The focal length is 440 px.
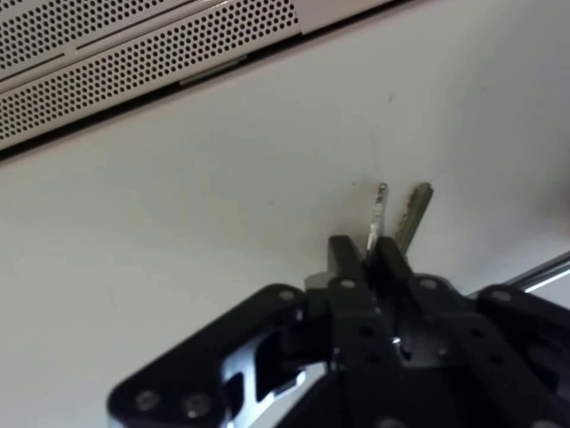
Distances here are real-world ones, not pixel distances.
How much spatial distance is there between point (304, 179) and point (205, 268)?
0.056 meters

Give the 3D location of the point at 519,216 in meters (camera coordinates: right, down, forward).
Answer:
(0.092, 0.001, 0.170)

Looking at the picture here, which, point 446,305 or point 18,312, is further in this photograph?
point 18,312

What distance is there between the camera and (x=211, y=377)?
90 mm

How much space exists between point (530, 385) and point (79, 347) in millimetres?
184

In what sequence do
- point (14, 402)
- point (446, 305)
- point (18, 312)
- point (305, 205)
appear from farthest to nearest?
point (14, 402) → point (18, 312) → point (305, 205) → point (446, 305)

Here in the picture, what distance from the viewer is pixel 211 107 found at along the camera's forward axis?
0.150 meters

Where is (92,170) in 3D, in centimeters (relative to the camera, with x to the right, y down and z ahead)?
(-7.0, -1.6, 16.0)

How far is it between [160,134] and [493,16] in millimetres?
116

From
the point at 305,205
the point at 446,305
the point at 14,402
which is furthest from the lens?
the point at 14,402

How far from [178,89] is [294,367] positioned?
0.101 m

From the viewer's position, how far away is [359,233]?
17.3 centimetres

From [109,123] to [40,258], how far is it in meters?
0.066

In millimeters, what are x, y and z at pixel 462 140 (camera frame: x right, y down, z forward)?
(64, -26, 156)

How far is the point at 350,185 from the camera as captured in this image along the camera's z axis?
0.536ft

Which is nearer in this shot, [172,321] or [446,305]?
[446,305]

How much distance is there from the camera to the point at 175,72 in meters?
0.151

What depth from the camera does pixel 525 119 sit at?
0.503 feet

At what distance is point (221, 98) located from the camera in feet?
0.487

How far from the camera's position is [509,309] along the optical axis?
0.114 meters

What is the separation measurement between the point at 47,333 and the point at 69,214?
0.064m

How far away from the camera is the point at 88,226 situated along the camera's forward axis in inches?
6.68

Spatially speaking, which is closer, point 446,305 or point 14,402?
point 446,305
